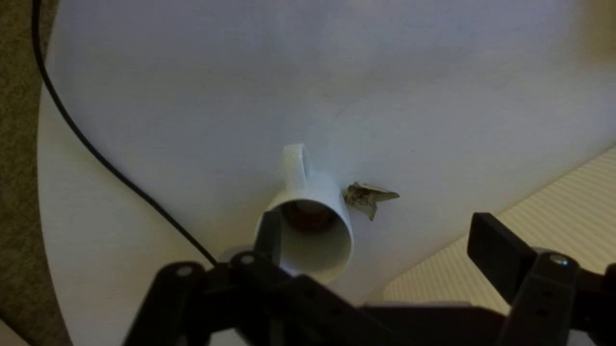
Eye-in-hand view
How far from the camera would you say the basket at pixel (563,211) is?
31.3 centimeters
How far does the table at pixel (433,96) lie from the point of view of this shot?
34.5 centimeters
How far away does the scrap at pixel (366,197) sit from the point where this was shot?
37.7 centimeters
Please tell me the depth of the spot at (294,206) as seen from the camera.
37.6 centimeters
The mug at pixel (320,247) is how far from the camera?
33.8 centimeters
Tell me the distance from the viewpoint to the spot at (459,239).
38.6 centimeters
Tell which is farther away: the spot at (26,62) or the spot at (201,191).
the spot at (26,62)
